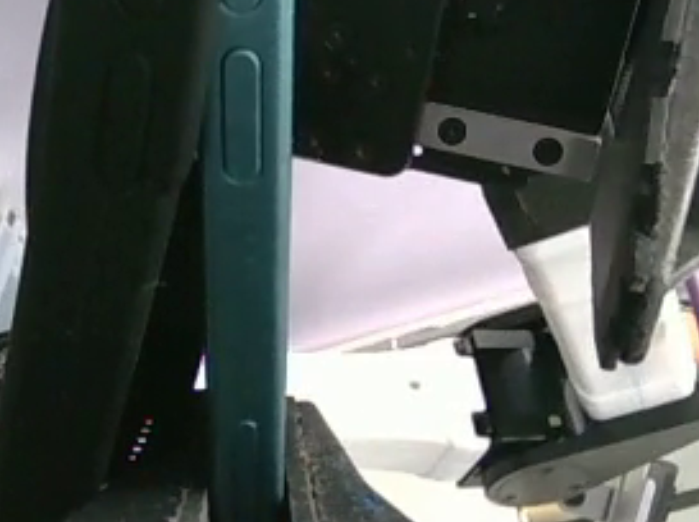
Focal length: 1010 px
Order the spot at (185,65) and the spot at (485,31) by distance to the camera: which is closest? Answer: The spot at (185,65)
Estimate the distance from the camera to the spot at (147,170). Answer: 95 mm
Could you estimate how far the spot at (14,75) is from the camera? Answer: 683 mm
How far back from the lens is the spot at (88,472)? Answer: 106 mm
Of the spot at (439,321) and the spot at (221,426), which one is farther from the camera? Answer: The spot at (439,321)
